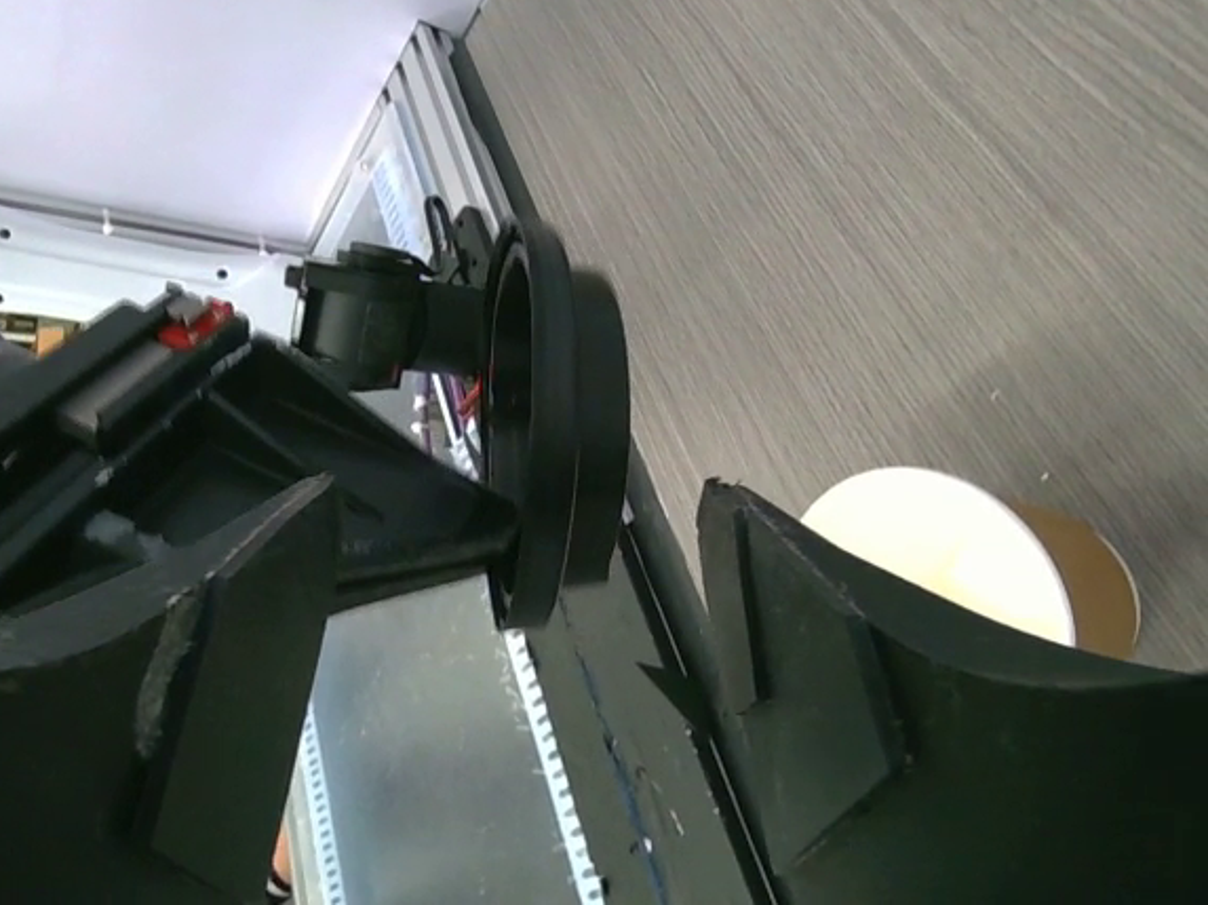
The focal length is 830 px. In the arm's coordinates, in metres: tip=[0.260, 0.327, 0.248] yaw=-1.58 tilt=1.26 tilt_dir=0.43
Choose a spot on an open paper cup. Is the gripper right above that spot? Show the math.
Open paper cup: pixel (956, 557)
Spot straight below the gripper: (557, 499)
Gap right in the image ≈ 0.009 m
Gap up in the image ≈ -0.011 m
Image right, in the arm's axes = (cos(yaw), sin(yaw)) = (cos(-1.58), sin(-1.58)) = (-0.009, -1.000)
Image up, in the arm's axes = (-sin(yaw), cos(yaw)) = (1.000, -0.009)
Move = gap right * image right + gap up * image up = 0.009 * (-0.009, -1.000) + (-0.011) * (1.000, -0.009) = (-0.011, -0.009) m
New position = tip + move = (0.260, 0.327) + (-0.011, -0.009) = (0.249, 0.318) m
Distance to move = sqrt((-0.011)^2 + (-0.009)^2) = 0.014 m
Lined up (within 0.02 m)? 0.014 < 0.02, so yes
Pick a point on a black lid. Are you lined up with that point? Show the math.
Black lid: pixel (566, 389)
Spot straight below the gripper: (557, 499)
Gap right in the image ≈ 0.007 m
Gap up in the image ≈ 0.020 m
Image right, in the arm's axes = (cos(yaw), sin(yaw)) = (cos(-1.58), sin(-1.58)) = (-0.009, -1.000)
Image up, in the arm's axes = (-sin(yaw), cos(yaw)) = (1.000, -0.009)
Move = gap right * image right + gap up * image up = 0.007 * (-0.009, -1.000) + 0.020 * (1.000, -0.009) = (0.020, -0.007) m
New position = tip + move = (0.260, 0.327) + (0.020, -0.007) = (0.280, 0.320) m
Distance to move = sqrt(0.020^2 + (-0.007)^2) = 0.021 m
Lined up (within 0.02 m)? 0.021 >= 0.02, so no
